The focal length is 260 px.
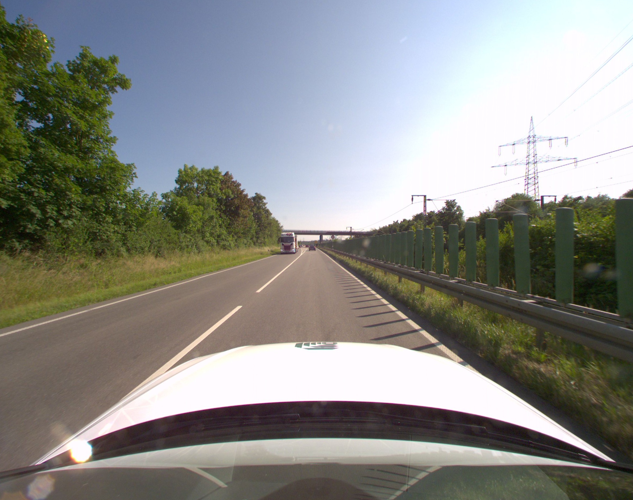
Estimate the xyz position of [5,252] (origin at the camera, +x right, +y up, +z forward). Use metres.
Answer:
(-11.42, -0.07, 9.34)

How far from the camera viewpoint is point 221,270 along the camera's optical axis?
16.5m

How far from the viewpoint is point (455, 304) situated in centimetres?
559

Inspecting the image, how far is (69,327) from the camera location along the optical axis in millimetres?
4965

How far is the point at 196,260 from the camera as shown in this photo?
18.8m

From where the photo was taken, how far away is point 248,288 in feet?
29.9

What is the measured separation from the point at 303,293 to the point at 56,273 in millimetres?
9411

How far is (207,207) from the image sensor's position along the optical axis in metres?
24.8

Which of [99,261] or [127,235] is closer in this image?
[99,261]

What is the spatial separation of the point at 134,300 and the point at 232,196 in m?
26.8

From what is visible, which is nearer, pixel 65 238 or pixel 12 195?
pixel 12 195

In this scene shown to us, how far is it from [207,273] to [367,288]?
968 centimetres

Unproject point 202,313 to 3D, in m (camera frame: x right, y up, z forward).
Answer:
(-2.57, -1.43, 5.87)

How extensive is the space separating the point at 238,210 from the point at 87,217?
21020mm

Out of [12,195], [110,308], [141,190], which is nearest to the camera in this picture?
[110,308]

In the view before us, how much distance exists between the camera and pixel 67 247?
10792 mm

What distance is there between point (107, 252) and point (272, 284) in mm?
9027

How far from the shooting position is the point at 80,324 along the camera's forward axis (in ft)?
16.5

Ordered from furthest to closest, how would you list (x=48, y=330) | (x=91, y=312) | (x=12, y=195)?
(x=12, y=195), (x=91, y=312), (x=48, y=330)

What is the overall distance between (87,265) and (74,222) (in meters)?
2.03

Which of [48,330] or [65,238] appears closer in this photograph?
[48,330]

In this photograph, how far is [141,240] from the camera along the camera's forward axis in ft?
51.0

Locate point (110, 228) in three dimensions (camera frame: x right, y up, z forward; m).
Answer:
(-10.37, 1.08, 12.89)
